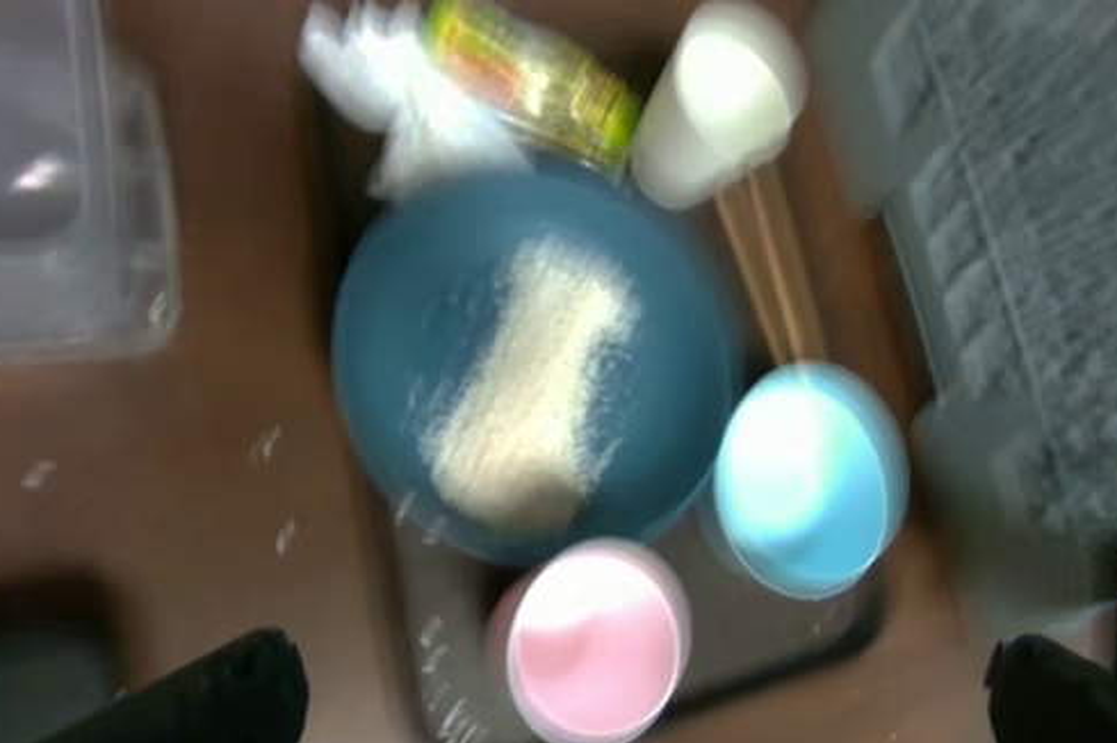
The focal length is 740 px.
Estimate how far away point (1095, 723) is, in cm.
7.3
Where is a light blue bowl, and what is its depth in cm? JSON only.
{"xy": [810, 482], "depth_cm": 46.6}
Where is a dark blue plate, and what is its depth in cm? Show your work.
Pixel: (429, 260)
Opposite edges: (342, 402), (733, 324)
Size in the image = √((733 − 342)² + (402 − 324)²) = 399 px
Physical size ≈ 20.3 cm
Distance from the camera = focal length × physical size ÷ size in the image = 740 × 20.3 ÷ 399 = 37.6 cm
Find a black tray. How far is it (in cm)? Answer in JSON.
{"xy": [764, 637], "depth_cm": 43.2}
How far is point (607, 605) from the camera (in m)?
0.36
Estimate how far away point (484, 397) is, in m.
0.39
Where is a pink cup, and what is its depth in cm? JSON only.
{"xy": [591, 618], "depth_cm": 37.9}
